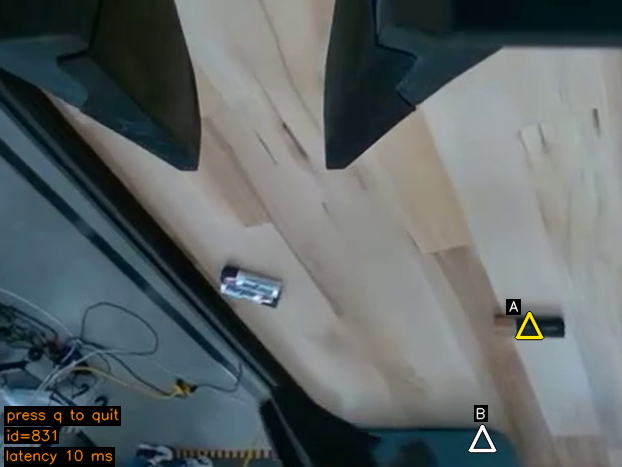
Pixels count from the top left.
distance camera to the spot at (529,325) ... 35.9 cm.
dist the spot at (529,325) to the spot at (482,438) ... 18.6 cm.
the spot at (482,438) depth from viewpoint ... 48.6 cm.
